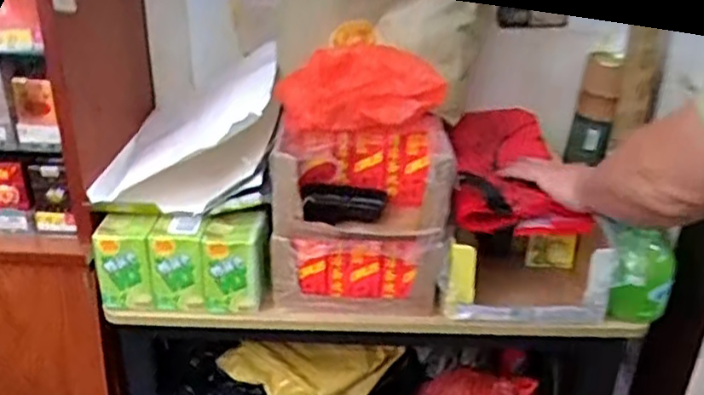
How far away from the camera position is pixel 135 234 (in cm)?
80.9

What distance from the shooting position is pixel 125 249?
81.2cm

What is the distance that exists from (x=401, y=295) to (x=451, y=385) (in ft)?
0.952

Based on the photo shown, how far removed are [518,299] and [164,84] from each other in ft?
2.076

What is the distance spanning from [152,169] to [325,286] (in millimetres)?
259

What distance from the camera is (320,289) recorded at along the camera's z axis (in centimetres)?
84.8

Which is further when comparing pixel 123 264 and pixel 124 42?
pixel 124 42

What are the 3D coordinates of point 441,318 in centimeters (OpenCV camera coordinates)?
(11.4, 15.5, 85.4)

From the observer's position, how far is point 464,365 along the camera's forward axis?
3.558 ft

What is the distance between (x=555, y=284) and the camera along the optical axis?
88.0 centimetres

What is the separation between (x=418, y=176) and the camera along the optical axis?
0.851 meters

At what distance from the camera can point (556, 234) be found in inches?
32.89

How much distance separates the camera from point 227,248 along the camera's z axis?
80.5 centimetres

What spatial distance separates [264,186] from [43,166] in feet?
0.954

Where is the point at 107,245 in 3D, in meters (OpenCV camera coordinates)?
(-0.295, 0.058, 0.808)

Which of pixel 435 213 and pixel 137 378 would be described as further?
pixel 137 378

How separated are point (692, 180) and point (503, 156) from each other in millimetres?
401

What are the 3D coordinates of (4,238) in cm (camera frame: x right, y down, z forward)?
(-46.2, 5.5, 88.9)

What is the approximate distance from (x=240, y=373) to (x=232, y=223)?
32.7cm

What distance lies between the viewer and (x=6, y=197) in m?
0.871

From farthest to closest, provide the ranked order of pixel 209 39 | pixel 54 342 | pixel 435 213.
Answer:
pixel 209 39, pixel 54 342, pixel 435 213

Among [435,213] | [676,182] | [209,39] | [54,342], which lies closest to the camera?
[676,182]

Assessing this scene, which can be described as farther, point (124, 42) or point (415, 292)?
point (124, 42)
